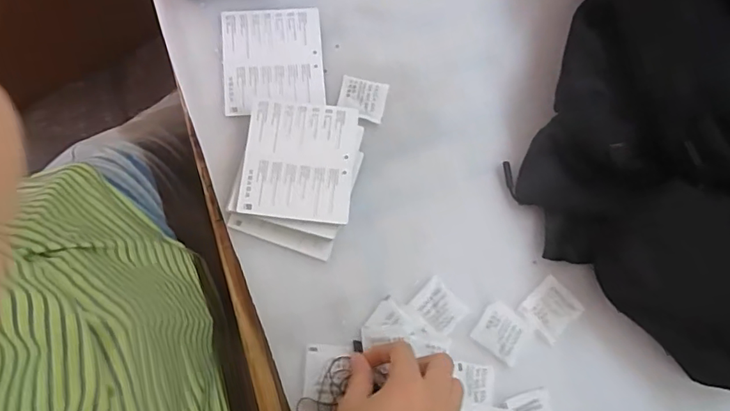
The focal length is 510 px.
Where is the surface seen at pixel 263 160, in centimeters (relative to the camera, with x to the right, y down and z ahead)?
(-8.5, -3.8, 41.5)

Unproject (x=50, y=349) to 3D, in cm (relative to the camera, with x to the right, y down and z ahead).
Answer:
(-18.3, 8.4, 29.0)

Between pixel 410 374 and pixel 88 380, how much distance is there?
20.4 centimetres

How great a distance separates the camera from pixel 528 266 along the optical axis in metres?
0.454

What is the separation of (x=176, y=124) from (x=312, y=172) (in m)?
0.216

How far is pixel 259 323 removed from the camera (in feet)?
1.384

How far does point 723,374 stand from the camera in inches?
17.49

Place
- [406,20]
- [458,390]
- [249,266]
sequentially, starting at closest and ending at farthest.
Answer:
[458,390]
[249,266]
[406,20]

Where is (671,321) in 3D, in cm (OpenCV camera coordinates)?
(24.7, 9.2, 44.3)

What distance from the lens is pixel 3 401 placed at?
0.852ft

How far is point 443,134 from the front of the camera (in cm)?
46.3

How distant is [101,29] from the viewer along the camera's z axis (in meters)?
1.129

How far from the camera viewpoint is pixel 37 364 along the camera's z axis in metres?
0.282

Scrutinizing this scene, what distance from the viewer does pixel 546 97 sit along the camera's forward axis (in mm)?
474

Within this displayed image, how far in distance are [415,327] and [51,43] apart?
112.5 cm

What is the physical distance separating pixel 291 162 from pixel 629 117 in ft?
0.957

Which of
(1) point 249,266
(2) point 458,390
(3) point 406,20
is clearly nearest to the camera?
(2) point 458,390

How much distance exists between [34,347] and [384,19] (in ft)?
1.244

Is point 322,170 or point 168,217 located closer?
point 322,170

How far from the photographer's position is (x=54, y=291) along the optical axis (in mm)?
307

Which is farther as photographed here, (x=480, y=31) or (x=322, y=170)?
(x=480, y=31)

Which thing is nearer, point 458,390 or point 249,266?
point 458,390

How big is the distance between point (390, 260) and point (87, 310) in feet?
0.759
